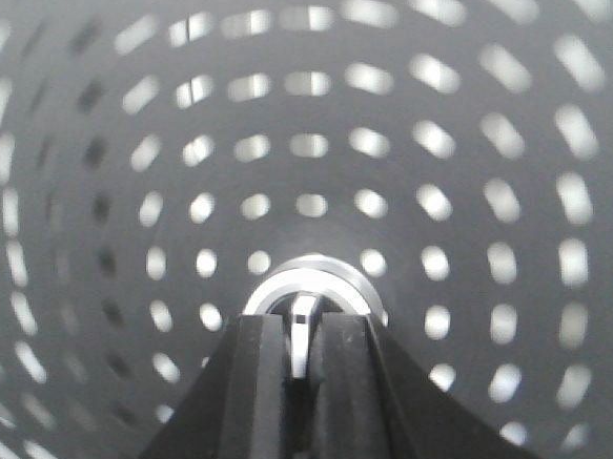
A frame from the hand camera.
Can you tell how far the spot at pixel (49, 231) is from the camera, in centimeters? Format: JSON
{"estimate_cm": 14.7}
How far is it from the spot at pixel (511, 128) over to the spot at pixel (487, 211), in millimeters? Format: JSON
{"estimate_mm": 20}
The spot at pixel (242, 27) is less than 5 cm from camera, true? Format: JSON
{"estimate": false}
